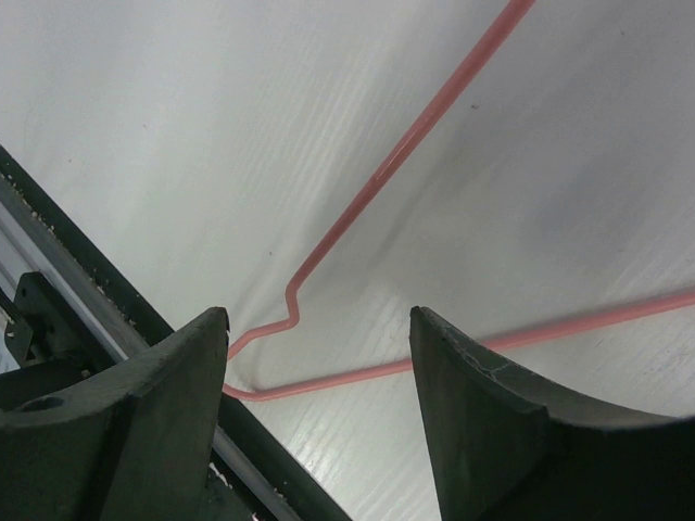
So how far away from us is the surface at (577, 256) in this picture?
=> Roughly 15.8 cm.
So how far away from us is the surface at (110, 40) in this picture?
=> Roughly 26.1 cm.
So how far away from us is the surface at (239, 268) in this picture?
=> Roughly 23.0 cm.
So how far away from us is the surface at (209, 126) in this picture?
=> Roughly 23.1 cm.
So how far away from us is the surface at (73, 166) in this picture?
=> Roughly 29.0 cm.
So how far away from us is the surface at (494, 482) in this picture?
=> Roughly 7.8 cm.
